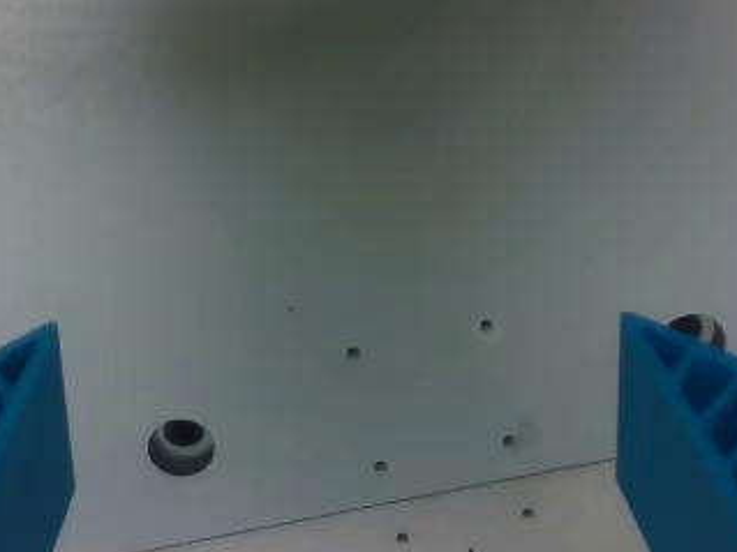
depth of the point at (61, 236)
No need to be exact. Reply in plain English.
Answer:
I'd say 0.36 m.
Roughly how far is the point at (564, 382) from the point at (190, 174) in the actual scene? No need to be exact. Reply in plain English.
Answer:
0.12 m
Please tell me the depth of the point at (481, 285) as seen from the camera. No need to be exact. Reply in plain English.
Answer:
The point at (481, 285) sits about 0.37 m away.
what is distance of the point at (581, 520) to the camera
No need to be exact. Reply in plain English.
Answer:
Roughly 0.40 m from the viewpoint.
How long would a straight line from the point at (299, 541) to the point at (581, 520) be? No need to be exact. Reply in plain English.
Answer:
approx 0.08 m
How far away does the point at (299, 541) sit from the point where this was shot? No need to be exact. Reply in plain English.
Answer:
It's about 0.40 m away.
